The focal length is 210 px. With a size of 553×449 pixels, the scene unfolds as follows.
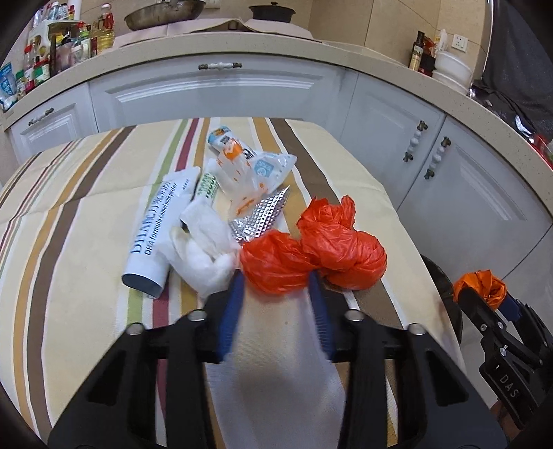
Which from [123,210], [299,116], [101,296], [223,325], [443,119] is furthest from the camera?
[299,116]

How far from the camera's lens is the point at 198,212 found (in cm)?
12.0

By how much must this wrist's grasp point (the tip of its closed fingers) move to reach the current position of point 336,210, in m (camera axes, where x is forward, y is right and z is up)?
(0.000, 0.037, 0.043)

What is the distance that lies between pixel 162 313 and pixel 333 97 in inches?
30.12

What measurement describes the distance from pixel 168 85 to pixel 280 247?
57.8cm

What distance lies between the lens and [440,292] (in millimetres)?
366

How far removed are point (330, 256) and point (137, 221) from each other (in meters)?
0.160

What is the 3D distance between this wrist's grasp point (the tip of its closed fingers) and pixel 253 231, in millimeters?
39

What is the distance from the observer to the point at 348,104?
0.610 metres

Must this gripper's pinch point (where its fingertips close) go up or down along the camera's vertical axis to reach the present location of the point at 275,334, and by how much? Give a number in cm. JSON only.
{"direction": "down", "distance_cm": 3.2}

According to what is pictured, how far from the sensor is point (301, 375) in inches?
3.93

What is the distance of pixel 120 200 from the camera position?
0.566 ft

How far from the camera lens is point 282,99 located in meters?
0.588

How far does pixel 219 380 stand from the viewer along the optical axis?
9.2cm

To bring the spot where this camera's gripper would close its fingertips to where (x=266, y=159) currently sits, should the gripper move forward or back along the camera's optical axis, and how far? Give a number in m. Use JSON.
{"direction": "forward", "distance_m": 0.063}

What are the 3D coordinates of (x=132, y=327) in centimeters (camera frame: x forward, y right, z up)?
(6.3, -5.7, -4.1)

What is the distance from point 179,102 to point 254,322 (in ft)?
1.937

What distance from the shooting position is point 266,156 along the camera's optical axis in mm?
196

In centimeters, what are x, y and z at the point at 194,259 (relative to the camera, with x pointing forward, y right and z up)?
(11.0, -4.6, -2.0)

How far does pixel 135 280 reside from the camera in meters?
0.101

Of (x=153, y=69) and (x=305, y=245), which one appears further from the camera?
(x=153, y=69)

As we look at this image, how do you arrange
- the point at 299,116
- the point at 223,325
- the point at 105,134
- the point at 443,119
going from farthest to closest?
the point at 299,116 > the point at 443,119 > the point at 105,134 > the point at 223,325

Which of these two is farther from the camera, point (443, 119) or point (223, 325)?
point (443, 119)

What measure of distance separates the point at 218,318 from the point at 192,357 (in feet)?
0.076

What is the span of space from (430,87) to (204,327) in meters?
0.551

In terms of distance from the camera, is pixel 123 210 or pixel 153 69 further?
pixel 153 69

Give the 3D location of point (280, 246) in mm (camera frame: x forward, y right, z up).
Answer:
(114, 2, -12)
